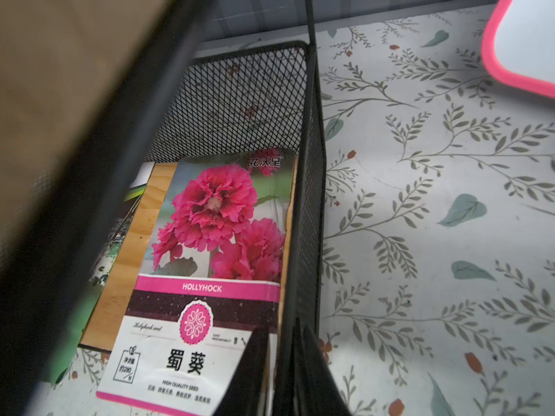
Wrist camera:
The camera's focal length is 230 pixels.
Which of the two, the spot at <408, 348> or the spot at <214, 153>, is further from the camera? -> The spot at <214, 153>, by depth.
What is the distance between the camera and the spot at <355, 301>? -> Somewhere near 16.0 centimetres.
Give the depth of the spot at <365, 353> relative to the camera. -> Its depth is about 14.8 centimetres.
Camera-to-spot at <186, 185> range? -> That's 20.8 centimetres.
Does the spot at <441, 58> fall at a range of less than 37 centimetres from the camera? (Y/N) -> Y
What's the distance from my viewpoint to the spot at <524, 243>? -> Somewhere near 14.5 centimetres.
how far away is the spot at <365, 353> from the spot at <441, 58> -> It comes to 24.4 centimetres.
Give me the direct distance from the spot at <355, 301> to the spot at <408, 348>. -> It comes to 3.9 centimetres.
